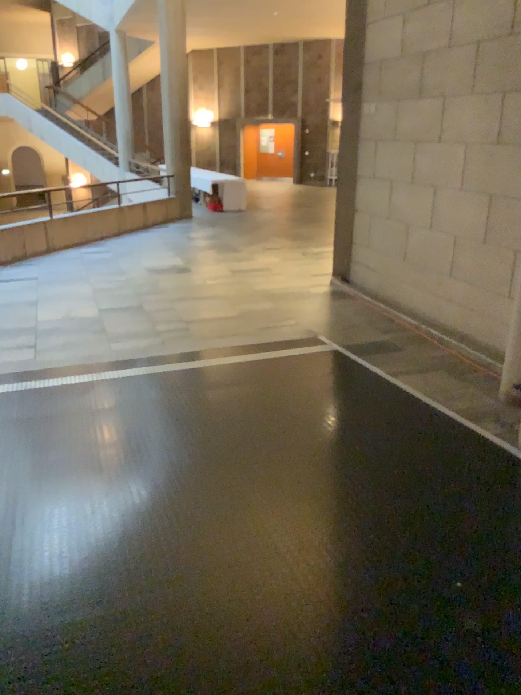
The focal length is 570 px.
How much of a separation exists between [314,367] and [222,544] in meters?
2.22

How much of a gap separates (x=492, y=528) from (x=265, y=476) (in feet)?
3.42

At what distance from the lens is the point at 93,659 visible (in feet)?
5.83

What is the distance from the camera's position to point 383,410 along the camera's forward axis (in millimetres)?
3601

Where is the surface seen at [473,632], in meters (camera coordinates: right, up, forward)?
(0.69, -0.92, 1.86)

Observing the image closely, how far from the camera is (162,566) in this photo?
2201 millimetres

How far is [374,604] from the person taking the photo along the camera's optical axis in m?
1.99

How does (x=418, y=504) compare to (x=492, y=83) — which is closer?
(x=418, y=504)

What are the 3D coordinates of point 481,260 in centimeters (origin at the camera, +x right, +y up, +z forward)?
(188, 74, 488)

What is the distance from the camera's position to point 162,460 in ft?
9.83

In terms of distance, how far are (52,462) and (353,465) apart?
155cm

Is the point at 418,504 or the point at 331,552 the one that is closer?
the point at 331,552

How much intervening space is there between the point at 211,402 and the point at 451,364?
2102mm

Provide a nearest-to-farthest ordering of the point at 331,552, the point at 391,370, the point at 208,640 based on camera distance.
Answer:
the point at 208,640 → the point at 331,552 → the point at 391,370

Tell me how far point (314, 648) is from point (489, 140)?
4199mm

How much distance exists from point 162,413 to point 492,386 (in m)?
2.42

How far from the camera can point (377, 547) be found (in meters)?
2.29

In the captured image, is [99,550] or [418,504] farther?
[418,504]

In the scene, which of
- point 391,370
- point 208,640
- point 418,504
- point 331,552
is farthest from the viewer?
point 391,370

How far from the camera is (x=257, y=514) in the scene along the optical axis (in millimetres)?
2517

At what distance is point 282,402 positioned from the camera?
3.71 m

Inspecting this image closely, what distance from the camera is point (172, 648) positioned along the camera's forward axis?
1.82m

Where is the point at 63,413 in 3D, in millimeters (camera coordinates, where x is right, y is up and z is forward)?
(-1242, -418, 3620)
